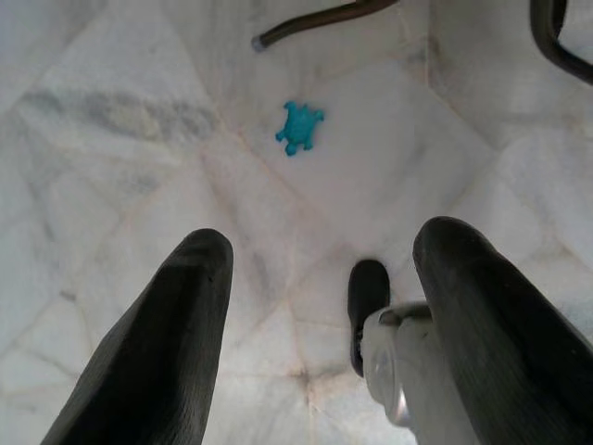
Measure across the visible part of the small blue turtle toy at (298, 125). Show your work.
Physical size ≈ 8.9 cm
Edges: (287, 154), (307, 105)
Apparent size = √((307 − 287)² + (154 − 105)²) = 53 px
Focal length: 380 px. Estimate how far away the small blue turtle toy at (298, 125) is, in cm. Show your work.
Depth = focal length × physical size / apparent size = 380 × 8.9 / 53 = 63.8 cm
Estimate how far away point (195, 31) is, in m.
0.68
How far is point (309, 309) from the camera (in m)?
0.65
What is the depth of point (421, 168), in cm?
64.1
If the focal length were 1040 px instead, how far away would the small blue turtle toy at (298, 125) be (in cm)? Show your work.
Depth = focal length × physical size / apparent size = 1040 × 8.9 / 53 = 174.6 cm
